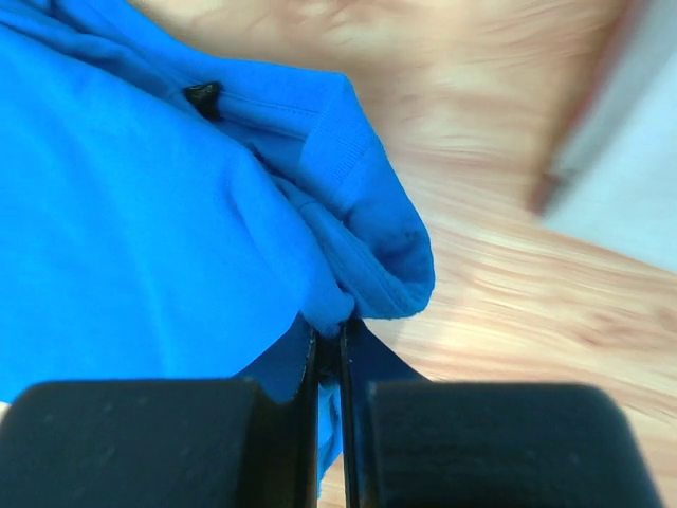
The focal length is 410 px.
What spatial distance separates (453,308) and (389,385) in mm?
208

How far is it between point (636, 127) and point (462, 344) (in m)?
0.137

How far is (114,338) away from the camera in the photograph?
0.211 m

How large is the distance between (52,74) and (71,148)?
3.0 centimetres

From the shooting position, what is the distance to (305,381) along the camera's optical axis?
0.076 m

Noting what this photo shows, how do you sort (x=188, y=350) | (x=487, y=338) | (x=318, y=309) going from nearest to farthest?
(x=318, y=309), (x=188, y=350), (x=487, y=338)

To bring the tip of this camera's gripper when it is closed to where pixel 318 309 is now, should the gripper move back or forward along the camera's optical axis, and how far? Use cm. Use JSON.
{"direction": "back", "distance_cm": 2.4}

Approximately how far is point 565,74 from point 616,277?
0.114 m

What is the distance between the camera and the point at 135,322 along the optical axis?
20.3 cm

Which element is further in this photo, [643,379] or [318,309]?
[643,379]

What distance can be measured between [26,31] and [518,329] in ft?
0.927

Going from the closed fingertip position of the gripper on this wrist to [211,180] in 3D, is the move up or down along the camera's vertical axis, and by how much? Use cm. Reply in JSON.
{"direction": "up", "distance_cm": 4.8}

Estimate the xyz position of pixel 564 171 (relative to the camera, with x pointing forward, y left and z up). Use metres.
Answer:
(0.181, -0.103, 0.036)

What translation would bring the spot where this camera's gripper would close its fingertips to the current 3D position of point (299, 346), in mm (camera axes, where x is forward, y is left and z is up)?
(-52, 7, -2)

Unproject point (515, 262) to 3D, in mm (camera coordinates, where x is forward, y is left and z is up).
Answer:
(222, -99, -6)

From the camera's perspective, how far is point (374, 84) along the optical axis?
19.3 cm

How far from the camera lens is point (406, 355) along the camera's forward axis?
24.1cm

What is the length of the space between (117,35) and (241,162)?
0.301ft

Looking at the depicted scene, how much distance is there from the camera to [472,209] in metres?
0.212

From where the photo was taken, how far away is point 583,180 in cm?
17.8

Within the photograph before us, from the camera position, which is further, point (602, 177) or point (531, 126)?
point (531, 126)

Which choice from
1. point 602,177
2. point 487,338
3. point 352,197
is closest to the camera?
point 352,197

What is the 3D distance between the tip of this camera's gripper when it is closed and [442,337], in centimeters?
11.3

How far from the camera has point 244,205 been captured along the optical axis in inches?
5.83

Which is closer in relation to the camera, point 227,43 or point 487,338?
point 227,43

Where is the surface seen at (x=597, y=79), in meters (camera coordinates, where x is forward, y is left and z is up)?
(0.191, -0.125, 0.082)

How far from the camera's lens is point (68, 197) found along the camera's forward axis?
7.54 inches
